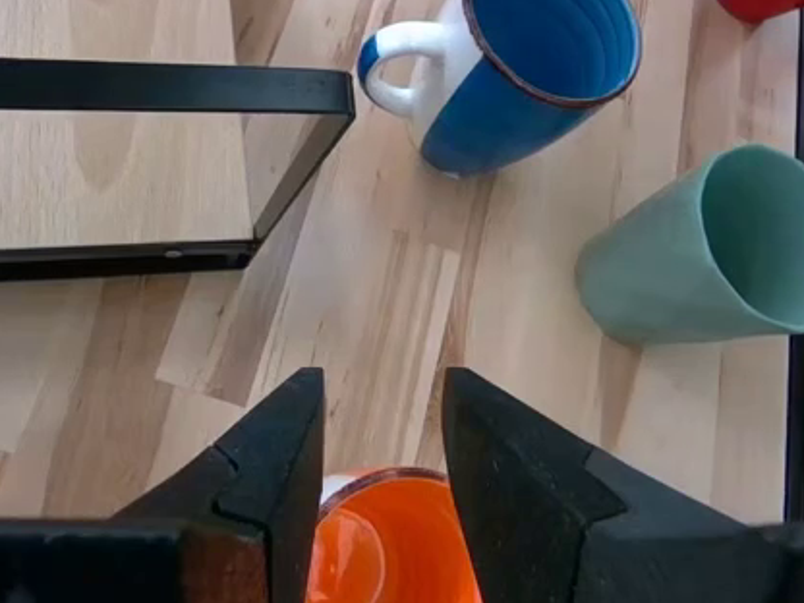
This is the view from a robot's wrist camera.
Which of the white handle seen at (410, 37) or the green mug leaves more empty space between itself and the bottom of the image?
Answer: The white handle
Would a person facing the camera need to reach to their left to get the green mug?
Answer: Yes
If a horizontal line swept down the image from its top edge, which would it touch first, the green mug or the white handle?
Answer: The white handle
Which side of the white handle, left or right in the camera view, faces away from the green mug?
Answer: Left
